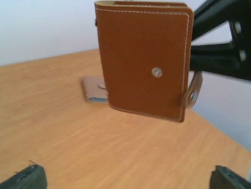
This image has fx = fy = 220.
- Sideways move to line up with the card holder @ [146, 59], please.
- 0.013 m right, more or less.
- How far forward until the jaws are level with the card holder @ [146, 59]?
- Around 0.098 m forward.
